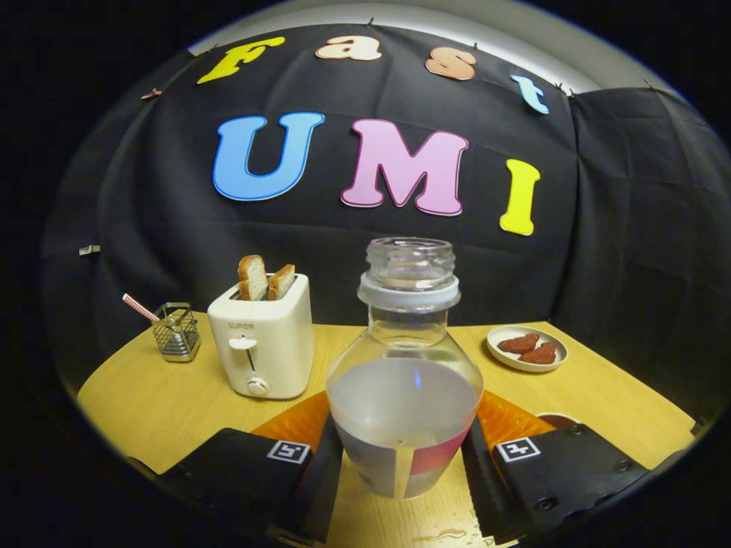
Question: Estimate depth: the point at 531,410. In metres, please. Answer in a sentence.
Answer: The distance from the camera to the point at 531,410 is 0.270 m.

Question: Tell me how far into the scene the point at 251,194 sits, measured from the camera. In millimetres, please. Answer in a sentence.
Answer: In camera coordinates, the point at 251,194 has a depth of 574 mm.

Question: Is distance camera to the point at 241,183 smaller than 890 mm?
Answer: yes

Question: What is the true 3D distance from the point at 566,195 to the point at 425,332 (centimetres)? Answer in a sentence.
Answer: A straight line from the point at 566,195 to the point at 425,332 would be 114.2 cm long.

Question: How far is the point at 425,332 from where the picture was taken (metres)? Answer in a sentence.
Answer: Relative to the camera, the point at 425,332 sits at a depth of 0.083 m.

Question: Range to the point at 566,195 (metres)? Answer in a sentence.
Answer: In camera coordinates, the point at 566,195 has a depth of 0.757 m.

